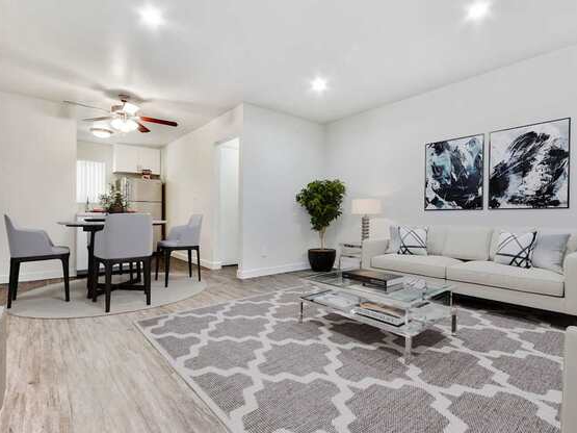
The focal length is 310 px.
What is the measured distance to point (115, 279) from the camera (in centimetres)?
460

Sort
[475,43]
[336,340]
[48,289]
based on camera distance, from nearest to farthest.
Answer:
[336,340], [475,43], [48,289]

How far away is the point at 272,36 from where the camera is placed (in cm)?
289

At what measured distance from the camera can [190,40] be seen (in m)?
2.97

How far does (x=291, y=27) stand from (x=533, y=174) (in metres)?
2.88

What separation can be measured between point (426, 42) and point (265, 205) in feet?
9.72

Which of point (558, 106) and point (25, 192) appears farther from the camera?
point (25, 192)

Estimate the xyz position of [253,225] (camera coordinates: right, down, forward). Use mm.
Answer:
(-527, 134, 4745)

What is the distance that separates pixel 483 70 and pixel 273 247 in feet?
11.8

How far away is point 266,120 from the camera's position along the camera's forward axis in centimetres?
486

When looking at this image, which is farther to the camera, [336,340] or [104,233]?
[104,233]

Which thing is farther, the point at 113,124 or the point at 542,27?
the point at 113,124

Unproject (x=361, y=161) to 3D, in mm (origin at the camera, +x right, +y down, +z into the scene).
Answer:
(1185, -883, 4999)

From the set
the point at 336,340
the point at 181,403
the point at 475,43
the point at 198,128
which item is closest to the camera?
the point at 181,403

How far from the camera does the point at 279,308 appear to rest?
3.10m

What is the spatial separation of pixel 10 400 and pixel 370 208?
12.8 feet

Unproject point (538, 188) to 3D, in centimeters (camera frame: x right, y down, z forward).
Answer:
(263, -29, 319)

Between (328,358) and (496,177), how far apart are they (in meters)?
2.93

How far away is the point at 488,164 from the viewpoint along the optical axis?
3.58 m

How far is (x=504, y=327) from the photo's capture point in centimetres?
254

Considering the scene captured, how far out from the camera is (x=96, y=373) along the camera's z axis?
192cm

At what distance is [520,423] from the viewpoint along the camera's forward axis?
1377 millimetres

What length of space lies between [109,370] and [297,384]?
3.82 feet
